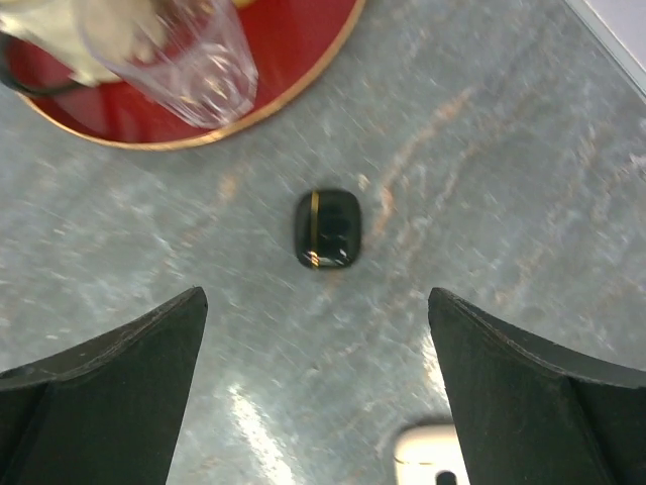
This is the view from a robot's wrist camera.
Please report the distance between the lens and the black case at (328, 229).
approximately 248 mm
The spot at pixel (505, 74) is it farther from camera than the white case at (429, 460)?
yes
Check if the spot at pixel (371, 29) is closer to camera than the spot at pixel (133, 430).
no
